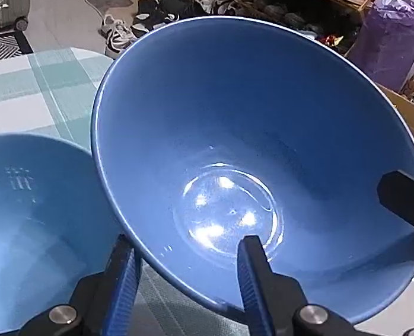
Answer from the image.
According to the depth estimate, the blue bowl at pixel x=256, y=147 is 23.7 cm from the camera.
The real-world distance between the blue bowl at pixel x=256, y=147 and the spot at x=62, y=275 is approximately 20.9 cm.
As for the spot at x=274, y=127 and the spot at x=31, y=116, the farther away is the spot at x=31, y=116.
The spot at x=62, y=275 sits 30.2 cm from the camera.
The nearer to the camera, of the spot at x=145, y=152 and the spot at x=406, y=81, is the spot at x=145, y=152.
